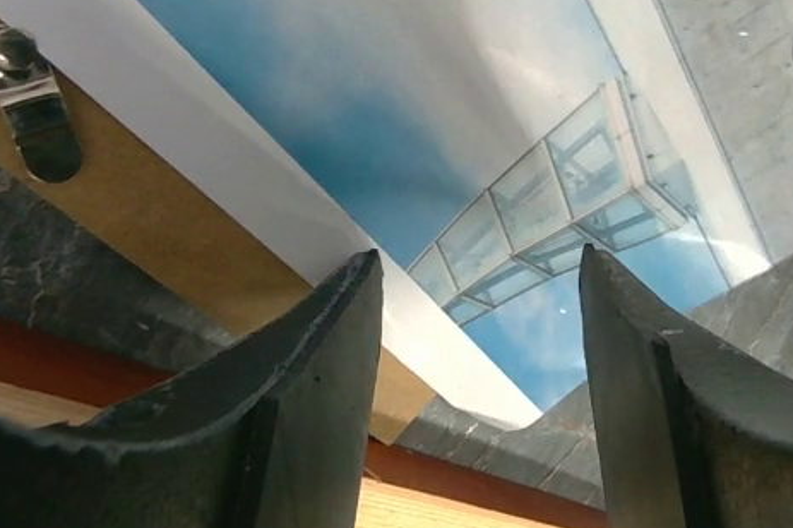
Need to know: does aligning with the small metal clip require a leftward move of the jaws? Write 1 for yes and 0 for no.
1
